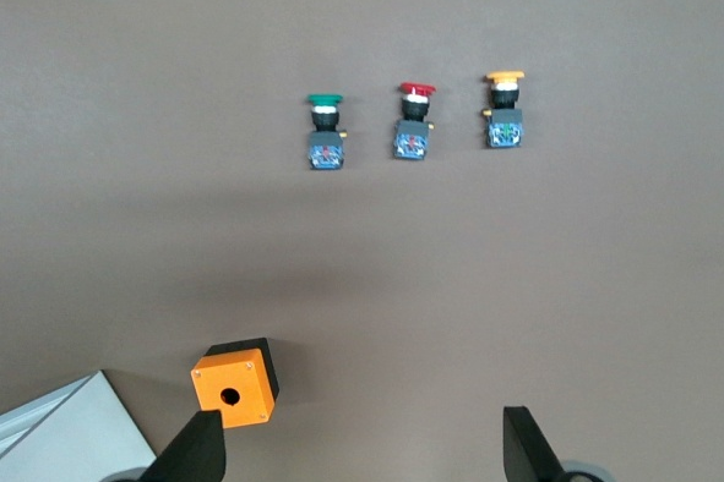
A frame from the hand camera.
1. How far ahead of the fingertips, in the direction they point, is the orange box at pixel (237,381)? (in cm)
35.0 centimetres
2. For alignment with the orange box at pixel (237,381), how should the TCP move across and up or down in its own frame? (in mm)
Left 161 millimetres, down 134 millimetres
